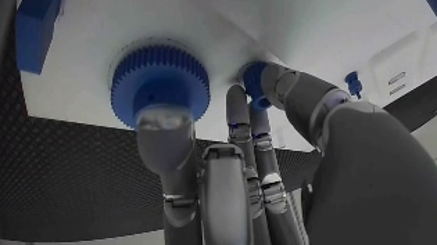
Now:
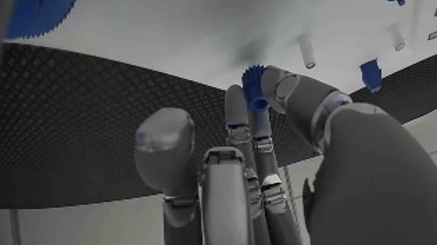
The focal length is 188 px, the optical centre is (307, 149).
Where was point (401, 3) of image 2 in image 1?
[359, 96]
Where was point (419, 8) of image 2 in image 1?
[376, 84]
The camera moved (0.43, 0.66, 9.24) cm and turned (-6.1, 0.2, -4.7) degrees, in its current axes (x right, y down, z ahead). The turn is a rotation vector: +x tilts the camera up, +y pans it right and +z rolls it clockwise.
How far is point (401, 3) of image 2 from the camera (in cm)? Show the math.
In image 1: (359, 96)
Lens distortion: too large to triangulate
Depth ≈ 8.2 cm
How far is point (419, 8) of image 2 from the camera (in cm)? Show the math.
In image 1: (376, 84)
Lens distortion: too large to triangulate
Depth ≈ 11.1 cm
